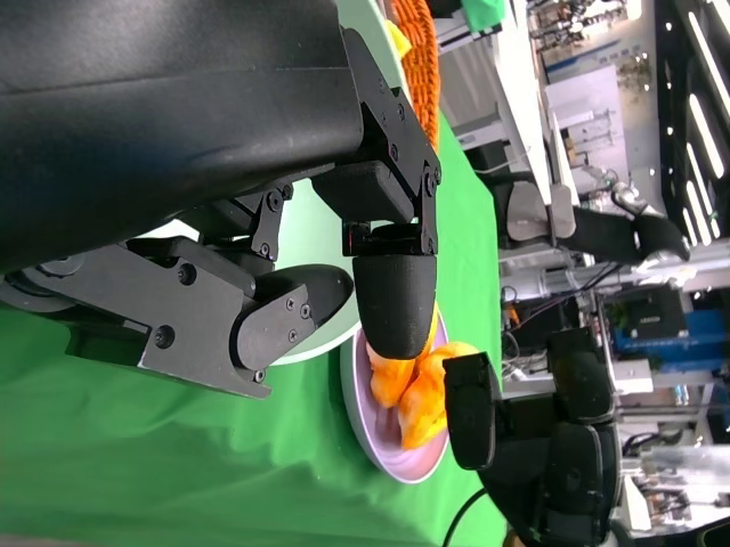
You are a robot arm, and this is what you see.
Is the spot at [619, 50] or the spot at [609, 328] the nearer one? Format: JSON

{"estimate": "spot at [609, 328]"}

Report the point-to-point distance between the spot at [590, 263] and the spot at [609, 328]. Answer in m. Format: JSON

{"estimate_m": 0.87}

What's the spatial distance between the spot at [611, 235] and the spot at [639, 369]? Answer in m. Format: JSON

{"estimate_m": 3.01}

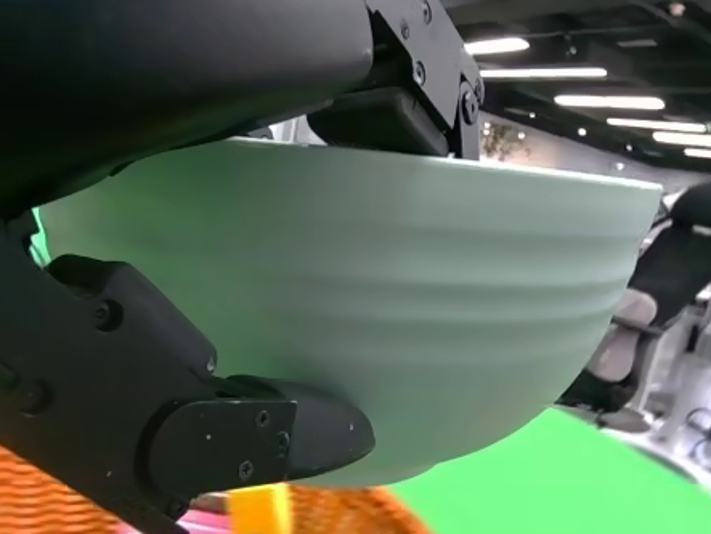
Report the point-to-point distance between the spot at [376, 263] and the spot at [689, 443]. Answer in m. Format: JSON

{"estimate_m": 2.95}

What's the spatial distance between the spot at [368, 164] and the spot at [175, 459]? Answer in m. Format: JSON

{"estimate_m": 0.05}

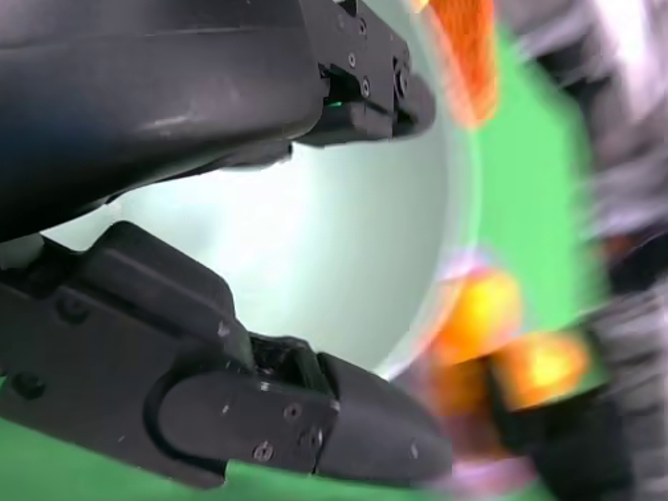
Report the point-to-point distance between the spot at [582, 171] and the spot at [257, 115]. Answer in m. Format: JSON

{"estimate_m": 0.80}

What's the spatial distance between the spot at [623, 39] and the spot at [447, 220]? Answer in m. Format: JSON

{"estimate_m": 1.10}

